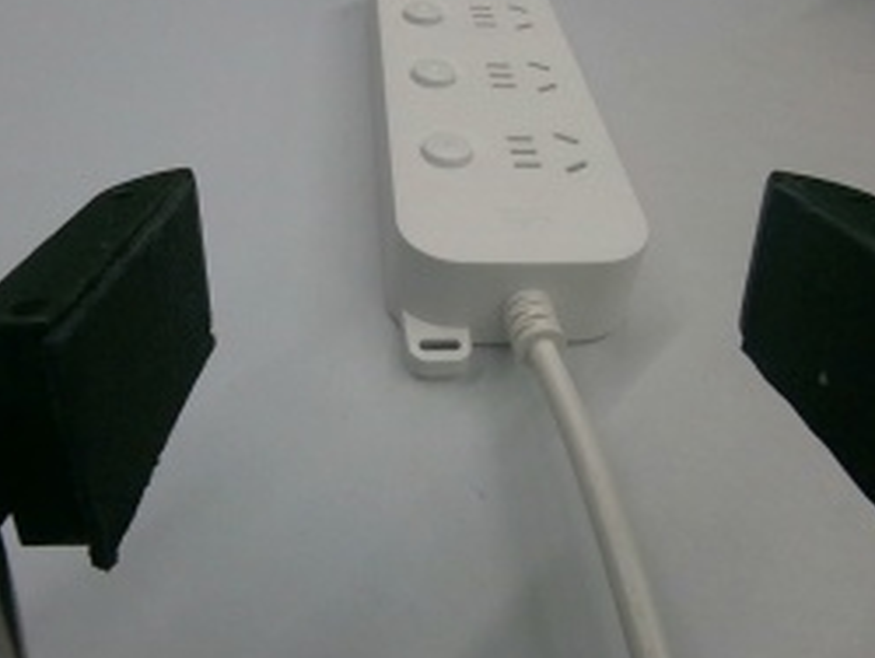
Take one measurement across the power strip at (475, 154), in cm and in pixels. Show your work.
Real size ≈ 6.8 cm
Endpoints: (386, 158), (613, 150)
Size in the image = √((613 − 386)² + (158 − 150)²) = 227 px
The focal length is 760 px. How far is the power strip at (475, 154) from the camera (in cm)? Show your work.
Depth = focal length × real size / size in the image = 760 × 6.8 / 227 = 22.8 cm
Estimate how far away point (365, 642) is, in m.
0.150
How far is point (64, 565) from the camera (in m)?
0.157
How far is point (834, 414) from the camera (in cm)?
9.1
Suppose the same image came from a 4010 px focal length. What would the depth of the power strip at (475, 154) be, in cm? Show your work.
Depth = focal length × real size / size in the image = 4010 × 6.8 / 227 = 120.1 cm
